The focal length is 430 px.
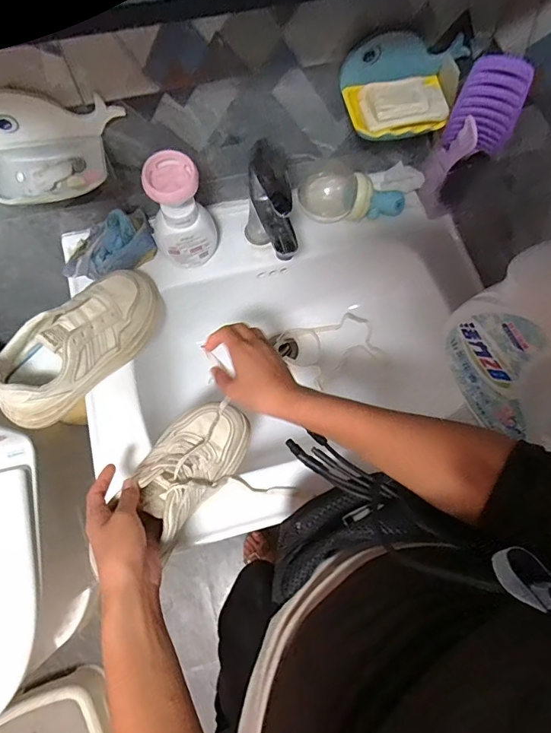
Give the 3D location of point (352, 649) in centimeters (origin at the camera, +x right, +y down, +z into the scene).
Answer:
(5.4, 19.7, 30.0)

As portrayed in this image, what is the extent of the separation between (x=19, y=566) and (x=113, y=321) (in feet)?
1.806

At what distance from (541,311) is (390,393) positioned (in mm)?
343

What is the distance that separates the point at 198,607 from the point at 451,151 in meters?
1.165

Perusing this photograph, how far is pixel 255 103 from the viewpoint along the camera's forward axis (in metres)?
0.524

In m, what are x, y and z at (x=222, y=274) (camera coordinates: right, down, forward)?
(-0.083, -0.143, 0.676)

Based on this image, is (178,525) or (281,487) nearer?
(178,525)

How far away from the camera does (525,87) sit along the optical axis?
1.457ft

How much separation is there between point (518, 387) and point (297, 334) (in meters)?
0.377

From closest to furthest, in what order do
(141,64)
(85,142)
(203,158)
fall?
(141,64)
(85,142)
(203,158)

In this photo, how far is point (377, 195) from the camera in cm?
65.2

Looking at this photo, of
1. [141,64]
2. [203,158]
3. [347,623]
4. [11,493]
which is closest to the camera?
[347,623]

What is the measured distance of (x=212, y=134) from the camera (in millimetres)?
549

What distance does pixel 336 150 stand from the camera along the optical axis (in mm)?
637

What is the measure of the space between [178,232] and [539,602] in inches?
20.78

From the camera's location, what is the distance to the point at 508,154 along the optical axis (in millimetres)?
542

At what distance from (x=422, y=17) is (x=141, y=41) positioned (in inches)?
12.29

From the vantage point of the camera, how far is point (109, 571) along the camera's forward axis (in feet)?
1.201

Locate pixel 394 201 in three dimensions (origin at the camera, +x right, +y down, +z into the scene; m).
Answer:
(0.177, -0.245, 0.649)

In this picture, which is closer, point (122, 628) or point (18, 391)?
point (122, 628)

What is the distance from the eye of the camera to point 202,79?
484 mm

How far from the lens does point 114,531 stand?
390mm

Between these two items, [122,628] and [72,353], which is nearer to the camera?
[122,628]
